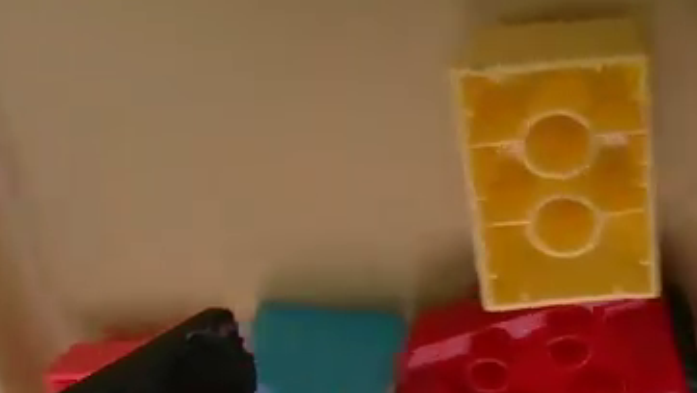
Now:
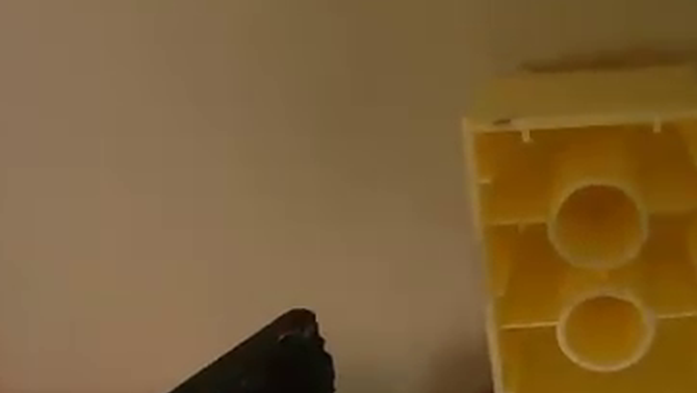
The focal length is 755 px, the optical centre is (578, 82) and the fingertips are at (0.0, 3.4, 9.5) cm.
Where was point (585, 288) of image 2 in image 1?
[549, 194]
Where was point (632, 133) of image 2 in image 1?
[581, 74]
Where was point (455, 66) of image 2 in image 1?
[442, 21]
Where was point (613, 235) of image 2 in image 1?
[569, 153]
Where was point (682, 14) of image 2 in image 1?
out of view
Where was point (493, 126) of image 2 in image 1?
[472, 71]
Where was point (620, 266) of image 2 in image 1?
[575, 176]
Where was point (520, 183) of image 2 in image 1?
[496, 115]
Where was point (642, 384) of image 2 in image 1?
[594, 266]
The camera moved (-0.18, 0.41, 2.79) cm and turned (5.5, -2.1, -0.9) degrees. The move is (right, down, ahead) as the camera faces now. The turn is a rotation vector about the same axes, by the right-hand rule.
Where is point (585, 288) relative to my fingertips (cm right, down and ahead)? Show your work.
In image 1: (549, 194)
Lens distortion: small, but the point shifts too little to triangulate reliably
Depth ≈ 10.3 cm
Right of the camera = (x - centre x) × depth / focal length = (585 - 578) × 10.3 / 755 = 0.1 cm
Down from the camera = (y - centre y) × depth / focal length = (288 - 82) × 10.3 / 755 = 2.8 cm
From the fingertips = (right, down, depth) - fingertips = (0.1, 2.8, 10.3) - (0.0, 3.4, 9.5) = (0.1, -0.6, 0.8) cm
Between the fingers? maybe
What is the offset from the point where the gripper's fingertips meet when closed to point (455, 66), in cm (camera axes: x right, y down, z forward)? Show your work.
In image 1: (442, 21)
Lens distortion: small
With the camera's turn undone = (442, 21) rotated by (-5.5, 2.1, 0.9) degrees = (471, 92)
Parallax in y = 92 - 66 = 26 px
Pixels from centre = 92 - 82 = 10 px
Depth = (focal length × move down - pixels from centre × move ahead) / parallax = (755 × 0.41 - 10 × 2.79) / 26 = (309.55 - 27.9) / 26 = 281.65 / 26 = 10.8 cm
Right of the camera = (x - centre x) × depth / focal length = (455 - 578) × 10.8 / 755 = -1.8 cm
Down from the camera = (y - centre y) × depth / focal length = (66 - 82) × 10.8 / 755 = -0.2 cm
From the fingertips = (right, down, depth) - fingertips = (-1.8, -0.2, 10.8) - (0.0, 3.4, 9.5) = (-1.8, -3.6, 1.3) cm
Between the fingers? no
